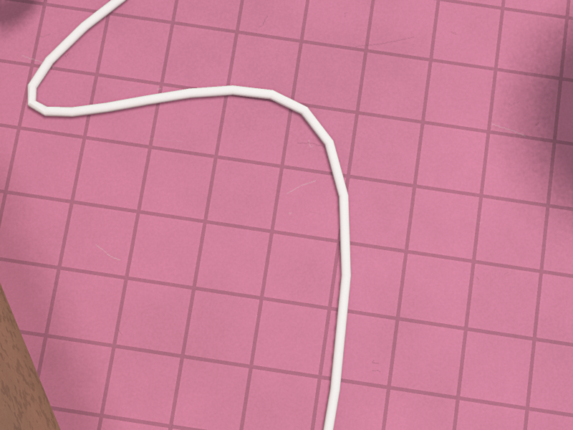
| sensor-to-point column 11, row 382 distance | 11.2 inches |
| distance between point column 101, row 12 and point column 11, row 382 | 5.0 inches |
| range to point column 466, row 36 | 13.7 inches |
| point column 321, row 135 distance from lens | 13.3 inches |
